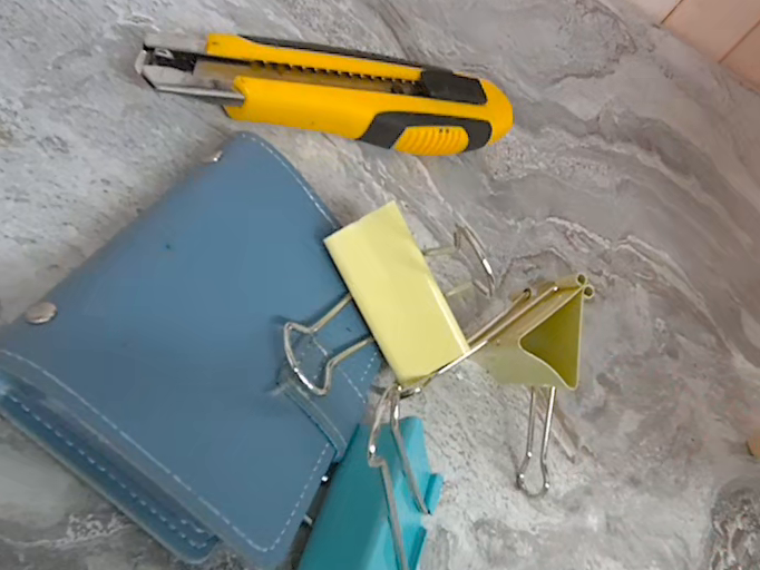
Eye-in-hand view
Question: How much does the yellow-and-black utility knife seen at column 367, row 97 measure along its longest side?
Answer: 14.2 centimetres

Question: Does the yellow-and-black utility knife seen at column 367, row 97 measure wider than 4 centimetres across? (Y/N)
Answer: N

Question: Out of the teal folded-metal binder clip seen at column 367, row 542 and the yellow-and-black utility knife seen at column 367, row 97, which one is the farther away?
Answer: the yellow-and-black utility knife

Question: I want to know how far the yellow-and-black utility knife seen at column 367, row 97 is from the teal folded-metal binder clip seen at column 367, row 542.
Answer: 15.2 centimetres

